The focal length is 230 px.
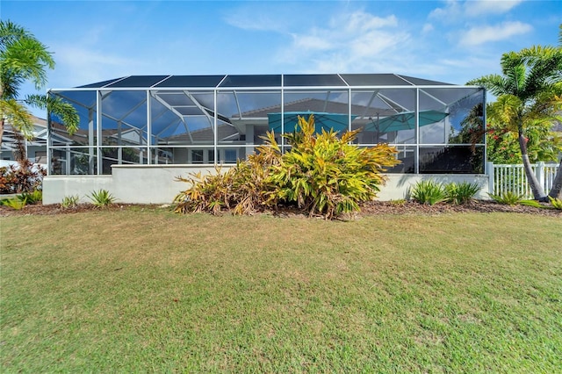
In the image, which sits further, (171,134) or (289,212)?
(171,134)

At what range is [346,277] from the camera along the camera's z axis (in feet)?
9.41

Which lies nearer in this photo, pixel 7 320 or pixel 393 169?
pixel 7 320

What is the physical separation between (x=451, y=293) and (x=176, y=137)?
1389cm

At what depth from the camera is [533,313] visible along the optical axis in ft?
7.27

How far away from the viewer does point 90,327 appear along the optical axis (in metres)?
2.11

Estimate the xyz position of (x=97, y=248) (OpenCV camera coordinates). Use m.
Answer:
(-3.11, 1.04, 3.94)

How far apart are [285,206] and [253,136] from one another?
23.8ft

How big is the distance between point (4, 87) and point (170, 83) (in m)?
4.67

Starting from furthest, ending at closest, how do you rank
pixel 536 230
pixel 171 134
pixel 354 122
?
1. pixel 171 134
2. pixel 354 122
3. pixel 536 230

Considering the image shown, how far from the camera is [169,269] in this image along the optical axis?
316 cm

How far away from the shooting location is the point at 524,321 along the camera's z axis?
2.12 m

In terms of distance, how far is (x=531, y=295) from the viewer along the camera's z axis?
2492 millimetres

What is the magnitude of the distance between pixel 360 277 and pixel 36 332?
3.26 meters

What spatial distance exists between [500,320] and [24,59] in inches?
452

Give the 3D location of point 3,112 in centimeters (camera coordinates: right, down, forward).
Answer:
(-802, -214, 670)

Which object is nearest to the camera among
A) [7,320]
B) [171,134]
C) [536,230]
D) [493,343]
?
[493,343]

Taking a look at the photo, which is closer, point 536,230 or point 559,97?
point 536,230

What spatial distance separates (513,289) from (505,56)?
7684mm

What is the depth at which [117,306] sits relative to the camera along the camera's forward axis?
2.38 m

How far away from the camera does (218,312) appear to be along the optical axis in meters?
2.27

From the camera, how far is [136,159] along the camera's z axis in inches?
370

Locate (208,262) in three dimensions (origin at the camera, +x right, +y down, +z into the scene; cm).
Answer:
(-103, 108, 332)
